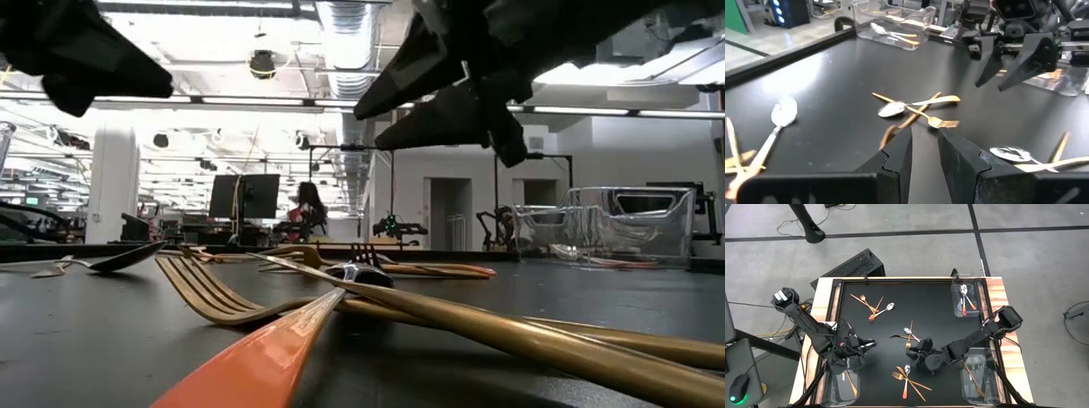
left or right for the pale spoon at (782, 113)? Left.
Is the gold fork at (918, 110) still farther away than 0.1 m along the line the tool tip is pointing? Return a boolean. True
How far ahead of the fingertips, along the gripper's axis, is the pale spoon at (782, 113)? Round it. Around 0.19 m.
